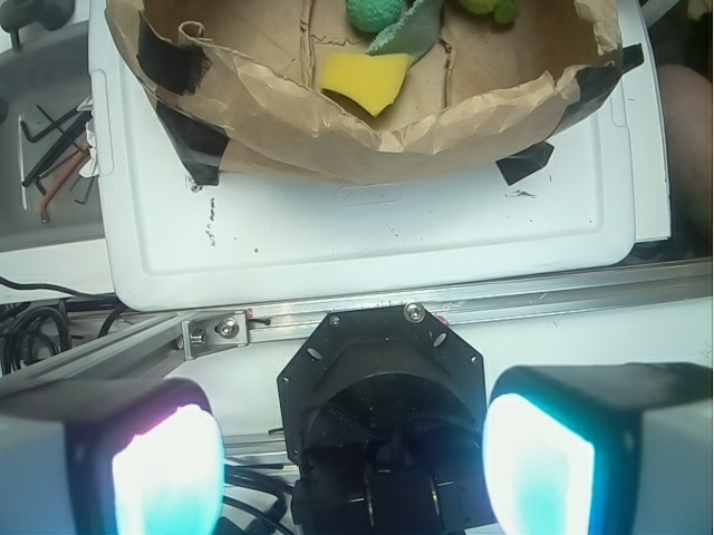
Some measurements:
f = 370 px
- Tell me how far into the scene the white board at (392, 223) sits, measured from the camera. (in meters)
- Roughly 0.275 m.
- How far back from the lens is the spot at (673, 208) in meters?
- Roughly 0.268 m.
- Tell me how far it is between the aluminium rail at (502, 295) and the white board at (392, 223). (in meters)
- Roughly 0.098 m.
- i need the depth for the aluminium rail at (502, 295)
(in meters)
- Roughly 0.270 m.
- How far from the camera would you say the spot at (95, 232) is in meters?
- Roughly 0.281 m.
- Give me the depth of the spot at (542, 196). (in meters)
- Roughly 0.272 m.
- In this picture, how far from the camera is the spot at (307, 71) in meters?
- Roughly 0.265 m.
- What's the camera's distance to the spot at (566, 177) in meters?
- Roughly 0.272 m.
